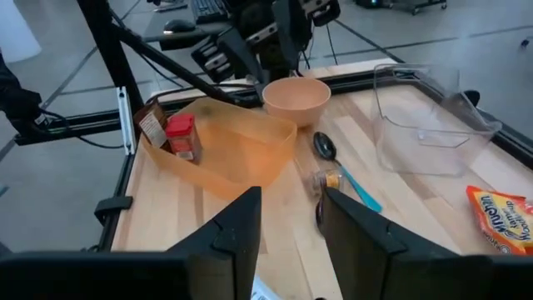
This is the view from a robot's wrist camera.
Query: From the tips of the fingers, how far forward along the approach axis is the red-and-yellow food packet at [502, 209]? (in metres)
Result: 0.227
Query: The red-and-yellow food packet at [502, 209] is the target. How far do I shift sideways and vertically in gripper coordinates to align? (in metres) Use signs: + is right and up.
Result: (0.318, -0.151)
